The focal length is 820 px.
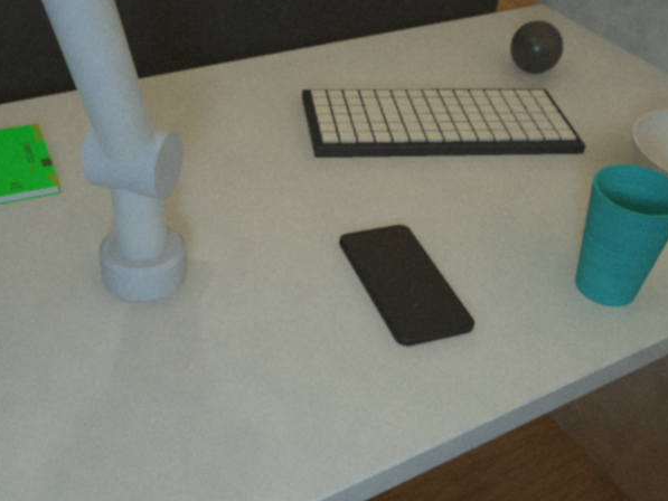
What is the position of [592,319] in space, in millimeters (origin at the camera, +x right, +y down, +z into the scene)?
(220, 59, 696)

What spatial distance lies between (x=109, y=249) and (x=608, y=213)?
1.325ft

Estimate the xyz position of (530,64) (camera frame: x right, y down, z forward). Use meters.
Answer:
(0.247, -0.234, 1.027)

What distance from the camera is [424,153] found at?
0.879m

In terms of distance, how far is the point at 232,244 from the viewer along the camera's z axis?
2.436ft

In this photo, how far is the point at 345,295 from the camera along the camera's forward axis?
698mm

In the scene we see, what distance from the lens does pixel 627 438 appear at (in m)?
1.354

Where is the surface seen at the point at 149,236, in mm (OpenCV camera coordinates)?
(-146, -11, 651)

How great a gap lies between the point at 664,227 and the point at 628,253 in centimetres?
3.5

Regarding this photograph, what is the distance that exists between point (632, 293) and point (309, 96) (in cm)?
42.9

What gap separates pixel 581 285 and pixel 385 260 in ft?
0.569

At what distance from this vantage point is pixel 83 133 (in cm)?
87.2

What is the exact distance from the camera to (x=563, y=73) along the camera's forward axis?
3.505 ft

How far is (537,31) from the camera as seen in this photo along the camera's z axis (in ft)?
3.329

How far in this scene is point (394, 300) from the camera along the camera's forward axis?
2.249 feet

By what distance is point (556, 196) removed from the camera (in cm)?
84.0
